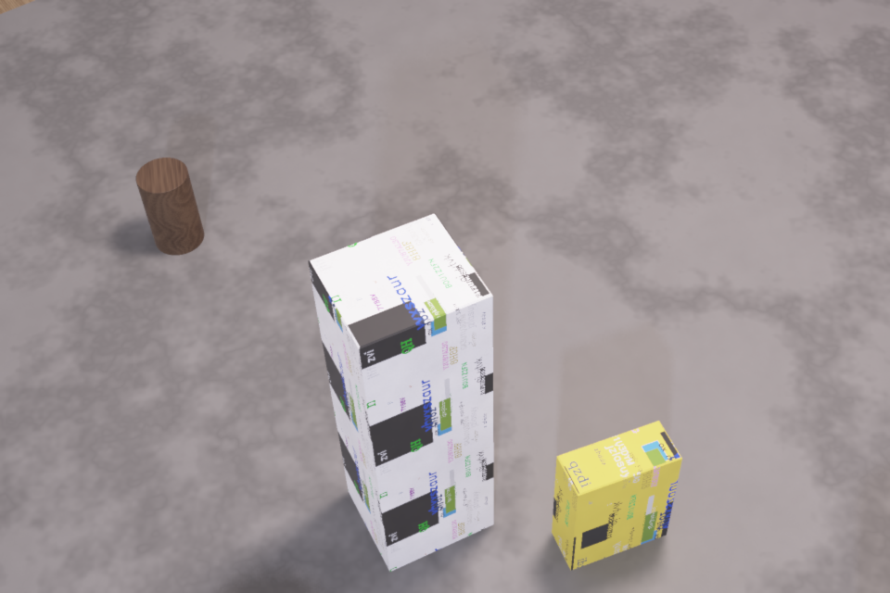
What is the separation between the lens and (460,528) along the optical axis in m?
0.754

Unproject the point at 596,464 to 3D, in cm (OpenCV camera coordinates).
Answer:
(8.7, 9.7, 69.4)

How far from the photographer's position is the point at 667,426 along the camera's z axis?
0.816m

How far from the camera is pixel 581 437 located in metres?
0.813

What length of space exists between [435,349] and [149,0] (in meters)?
0.688

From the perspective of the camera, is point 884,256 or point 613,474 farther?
point 884,256

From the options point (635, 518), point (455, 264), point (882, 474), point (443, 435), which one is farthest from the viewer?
point (882, 474)

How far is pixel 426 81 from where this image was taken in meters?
1.065

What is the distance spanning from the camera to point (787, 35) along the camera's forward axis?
1.090 meters

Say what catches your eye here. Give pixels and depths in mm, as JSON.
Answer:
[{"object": "cylinder", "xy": [170, 206], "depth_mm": 896}]

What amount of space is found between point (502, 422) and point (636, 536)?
0.416 feet

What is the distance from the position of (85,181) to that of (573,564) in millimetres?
522

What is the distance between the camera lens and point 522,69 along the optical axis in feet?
3.516

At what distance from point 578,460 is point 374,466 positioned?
0.394 feet

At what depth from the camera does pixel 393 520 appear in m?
0.709

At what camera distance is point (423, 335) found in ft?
1.965

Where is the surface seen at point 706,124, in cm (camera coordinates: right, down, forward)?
(22.0, -14.5, 101.5)
